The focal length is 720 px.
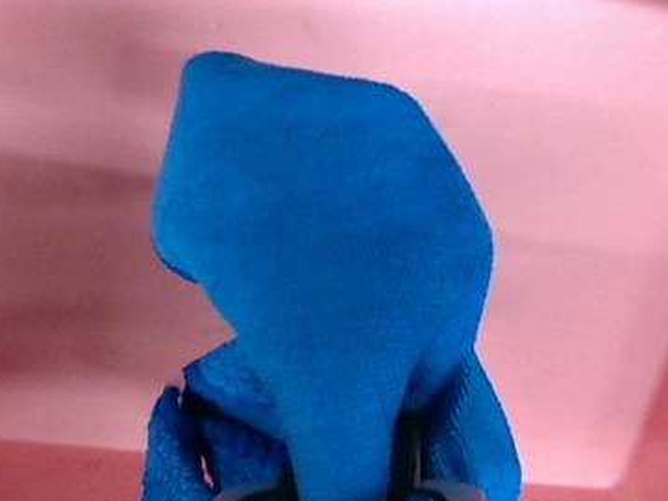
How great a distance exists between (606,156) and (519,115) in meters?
0.036

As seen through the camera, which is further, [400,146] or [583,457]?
[583,457]

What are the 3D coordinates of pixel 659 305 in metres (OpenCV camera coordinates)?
(0.126, 0.022, 0.267)

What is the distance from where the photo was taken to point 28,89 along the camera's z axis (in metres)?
0.223

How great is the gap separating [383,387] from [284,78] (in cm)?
7.5

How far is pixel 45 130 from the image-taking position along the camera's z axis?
22.8 cm

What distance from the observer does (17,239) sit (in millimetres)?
242

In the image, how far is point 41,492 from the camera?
0.874 ft

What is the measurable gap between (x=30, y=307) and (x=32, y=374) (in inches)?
0.99

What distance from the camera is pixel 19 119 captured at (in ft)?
0.741

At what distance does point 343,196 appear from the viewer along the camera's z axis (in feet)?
0.490

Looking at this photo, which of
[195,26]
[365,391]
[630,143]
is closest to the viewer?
[365,391]

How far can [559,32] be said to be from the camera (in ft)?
0.735

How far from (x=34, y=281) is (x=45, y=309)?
11 mm

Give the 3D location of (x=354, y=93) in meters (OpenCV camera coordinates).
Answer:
(0.005, -0.036, 0.163)

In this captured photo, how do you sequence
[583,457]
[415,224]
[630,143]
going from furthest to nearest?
[583,457]
[630,143]
[415,224]

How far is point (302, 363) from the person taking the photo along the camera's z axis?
130mm

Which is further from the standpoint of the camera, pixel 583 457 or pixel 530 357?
pixel 583 457

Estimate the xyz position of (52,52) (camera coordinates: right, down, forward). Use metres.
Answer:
(-0.084, -0.060, 0.219)

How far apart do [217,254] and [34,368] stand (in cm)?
14.5

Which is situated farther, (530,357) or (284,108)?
(530,357)

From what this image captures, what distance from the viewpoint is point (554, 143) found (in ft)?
0.784

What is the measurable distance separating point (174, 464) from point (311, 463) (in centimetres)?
3.5
